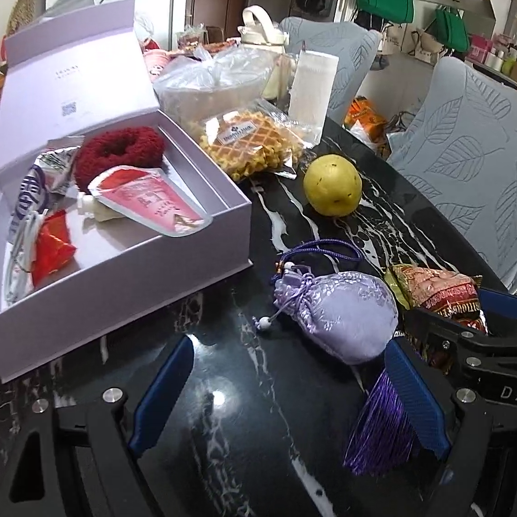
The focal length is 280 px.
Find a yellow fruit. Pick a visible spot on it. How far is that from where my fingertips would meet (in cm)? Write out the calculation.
Where the fingertips would meet: at (285, 333), depth: about 13.1 cm
Yellow fruit: at (334, 185), depth: about 22.3 cm
Ahead = object depth - fingertip depth = 22.3 - 13.1 = 9.2 cm
Right of the fingertips: about 4.0 cm
Down from the fingertips: about -9.7 cm
Distance = sqrt(ahead^2 + right^2 + down^2) = sqrt(9.2^2 + 4.0^2 + (-9.7)^2) = 14.0 cm
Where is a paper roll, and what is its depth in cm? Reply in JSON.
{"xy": [313, 89], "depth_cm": 30.4}
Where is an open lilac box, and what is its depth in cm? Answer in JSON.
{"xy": [128, 308], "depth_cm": 15.7}
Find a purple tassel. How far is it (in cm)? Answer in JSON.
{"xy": [379, 427], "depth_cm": 12.6}
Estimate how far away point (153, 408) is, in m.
0.07
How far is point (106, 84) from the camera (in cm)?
24.4
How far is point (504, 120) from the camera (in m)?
0.37
